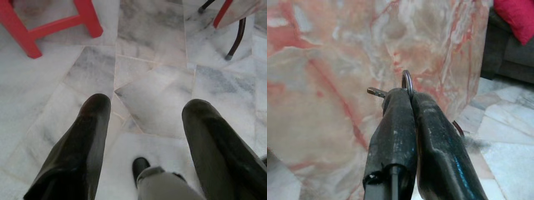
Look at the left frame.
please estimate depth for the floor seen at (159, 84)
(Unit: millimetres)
Roughly 720 millimetres
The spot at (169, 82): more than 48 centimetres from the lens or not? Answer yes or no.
Yes
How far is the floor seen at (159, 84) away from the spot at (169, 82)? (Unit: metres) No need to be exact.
Roughly 0.05 metres
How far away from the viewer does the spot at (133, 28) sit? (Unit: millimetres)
Roughly 793 millimetres
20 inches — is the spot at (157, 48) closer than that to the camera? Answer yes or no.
No
